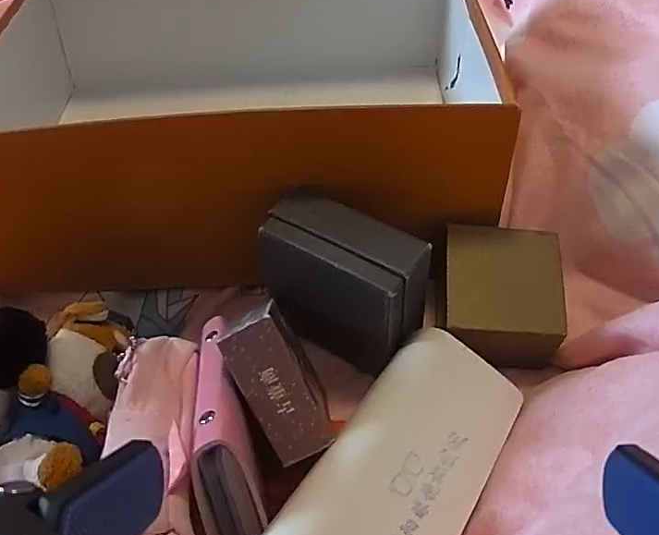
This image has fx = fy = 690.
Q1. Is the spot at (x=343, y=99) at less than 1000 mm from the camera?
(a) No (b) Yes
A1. b

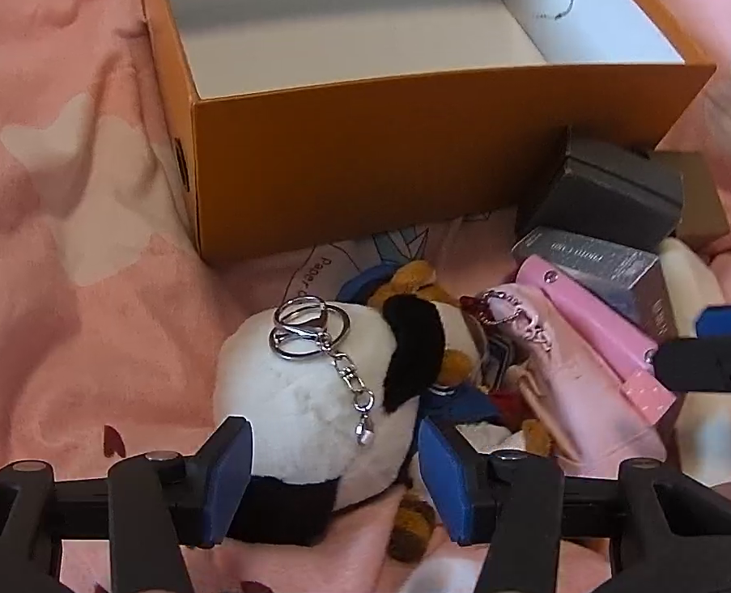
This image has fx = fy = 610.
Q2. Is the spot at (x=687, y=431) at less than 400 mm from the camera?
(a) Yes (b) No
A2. a

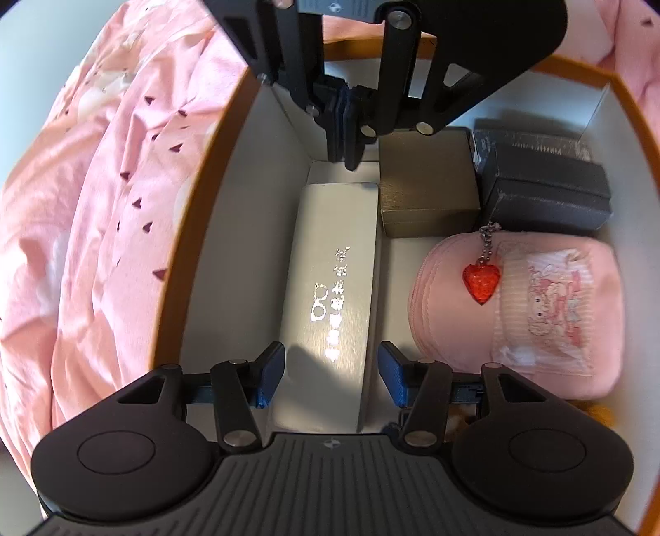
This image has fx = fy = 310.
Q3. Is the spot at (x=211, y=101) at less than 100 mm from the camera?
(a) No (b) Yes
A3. a

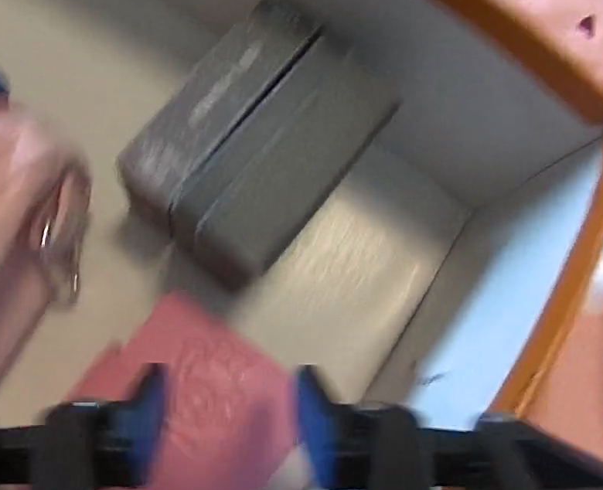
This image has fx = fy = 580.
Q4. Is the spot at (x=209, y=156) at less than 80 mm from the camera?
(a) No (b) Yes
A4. a

